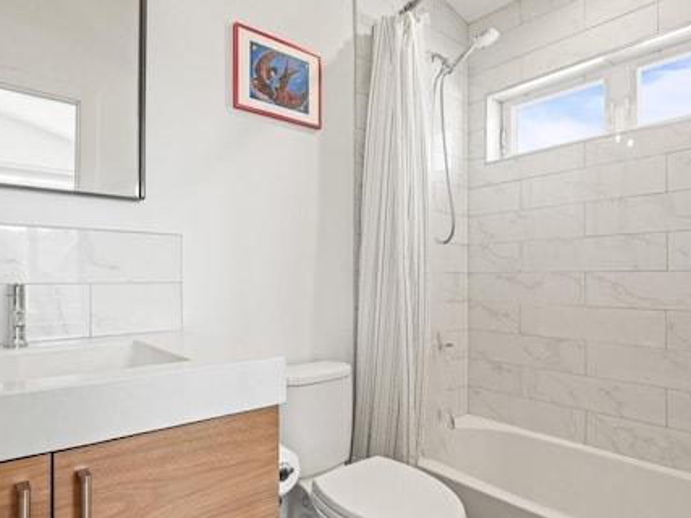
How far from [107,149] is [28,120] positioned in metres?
0.20

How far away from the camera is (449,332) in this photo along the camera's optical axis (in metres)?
2.35

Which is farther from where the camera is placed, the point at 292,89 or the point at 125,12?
the point at 292,89

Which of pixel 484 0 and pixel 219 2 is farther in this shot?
pixel 484 0

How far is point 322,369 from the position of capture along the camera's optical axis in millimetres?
1618

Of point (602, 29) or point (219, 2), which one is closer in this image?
point (219, 2)

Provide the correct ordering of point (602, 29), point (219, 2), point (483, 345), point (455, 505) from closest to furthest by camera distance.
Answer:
point (455, 505) → point (219, 2) → point (602, 29) → point (483, 345)

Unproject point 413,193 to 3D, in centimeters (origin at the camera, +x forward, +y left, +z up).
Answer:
(183, -28, 26)

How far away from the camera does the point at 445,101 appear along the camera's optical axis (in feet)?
7.88

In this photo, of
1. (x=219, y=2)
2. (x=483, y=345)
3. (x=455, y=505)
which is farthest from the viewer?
(x=483, y=345)

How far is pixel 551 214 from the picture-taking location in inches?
84.3

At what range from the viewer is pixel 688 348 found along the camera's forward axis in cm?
171

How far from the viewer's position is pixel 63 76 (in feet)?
4.30

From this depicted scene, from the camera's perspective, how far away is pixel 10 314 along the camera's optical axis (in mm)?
1165

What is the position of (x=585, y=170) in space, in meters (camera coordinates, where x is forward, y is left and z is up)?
(2.03, -1.08, 0.39)

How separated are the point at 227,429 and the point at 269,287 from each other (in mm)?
875

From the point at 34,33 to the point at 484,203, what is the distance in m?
2.00

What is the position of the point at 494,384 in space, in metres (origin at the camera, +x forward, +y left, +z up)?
(2.32, -0.78, -0.66)

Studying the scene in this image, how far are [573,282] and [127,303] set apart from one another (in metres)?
1.84

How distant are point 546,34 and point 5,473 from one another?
2.56 meters

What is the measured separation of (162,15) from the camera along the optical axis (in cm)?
149

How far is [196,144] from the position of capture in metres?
1.54

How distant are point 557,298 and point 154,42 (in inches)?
76.0
